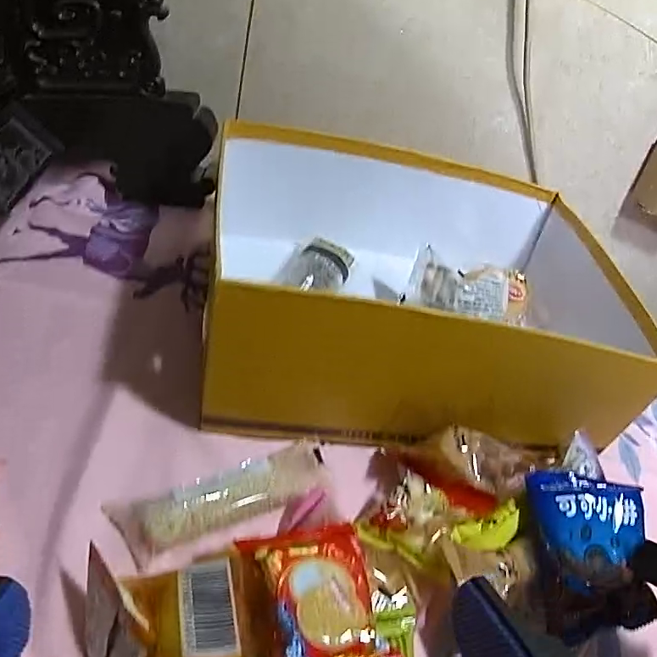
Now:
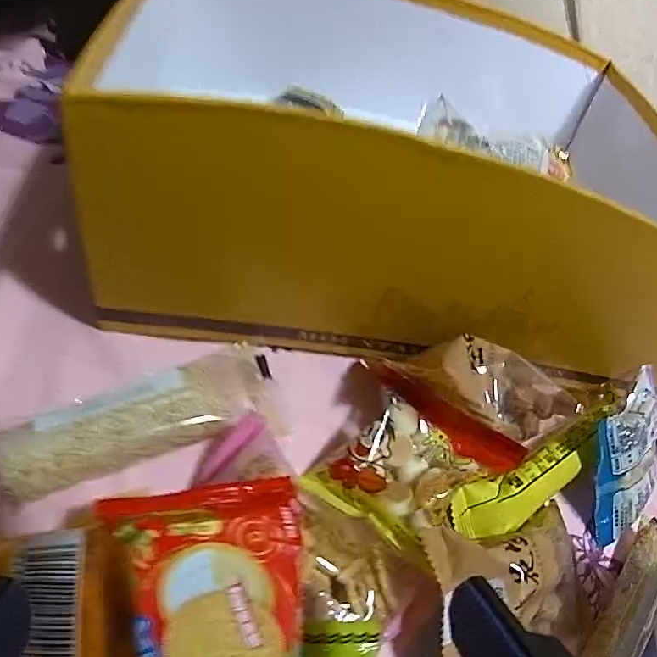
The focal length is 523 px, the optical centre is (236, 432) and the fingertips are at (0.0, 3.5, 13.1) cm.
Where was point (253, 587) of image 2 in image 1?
[342, 580]
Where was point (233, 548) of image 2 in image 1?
[328, 560]
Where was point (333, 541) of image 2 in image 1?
[378, 563]
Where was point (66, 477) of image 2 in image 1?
[197, 531]
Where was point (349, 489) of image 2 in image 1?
[384, 532]
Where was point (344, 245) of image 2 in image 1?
[376, 374]
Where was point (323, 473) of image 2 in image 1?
[365, 523]
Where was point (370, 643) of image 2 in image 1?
[410, 619]
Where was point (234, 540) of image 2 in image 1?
[327, 555]
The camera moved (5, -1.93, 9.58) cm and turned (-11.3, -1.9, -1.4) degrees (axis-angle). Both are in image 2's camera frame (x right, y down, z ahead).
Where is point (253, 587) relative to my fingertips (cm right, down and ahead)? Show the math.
Match in image 1: (342, 580)
Lens distortion: small
Corrected for the turn = (342, 580) rotated by (11.3, 1.9, 1.4) degrees = (354, 476)
Parallax in y = 476 - 587 = -111 px
Pixels from centre = 476 - 432 = 44 px
Depth = (focal length · move down - pixels from centre · move ahead) / parallax = (523 · (-1.93) - 44 · 9.58) / (-111) = (-1009.39 - 421.52) / (-111) = -1430.91 / (-111) = 12.9 cm
Right of the camera = (x - centre x) · depth / focal length = (253 - 236) · 12.9 / 523 = 0.4 cm
Down from the camera = (y - centre y) · depth / focal length = (587 - 432) · 12.9 / 523 = 3.8 cm
Offset = (right, down, depth) - fingertips = (0.4, 3.8, 12.9) - (0.0, 3.5, 13.1) = (0.4, 0.3, -0.2) cm
Would the fingertips close on that exact spot? yes
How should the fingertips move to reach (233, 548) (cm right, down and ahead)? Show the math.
Match in image 1: (328, 560)
Lens distortion: small
Corrected for the turn = (328, 560) rotated by (11.3, 1.9, 1.4) degrees = (341, 457)
Parallax in x = 341 - 233 = 108 px
Pixels from centre = 341 - 236 = 105 px
Depth = (focal length · move right - pixels from centre · move ahead) / parallax = (523 · 5 - 105 · 9.58) / 108 = (2615 - 1005.9) / 108 = 1609.1 / 108 = 14.9 cm
Right of the camera = (x - centre x) · depth / focal length = (233 - 236) · 14.9 / 523 = -0.1 cm
Down from the camera = (y - centre y) · depth / focal length = (548 - 432) · 14.9 / 523 = 3.3 cm
Offset = (right, down, depth) - fingertips = (-0.1, 3.3, 14.9) - (0.0, 3.5, 13.1) = (-0.1, -0.2, 1.8) cm
Would the fingertips close on that exact spot? no
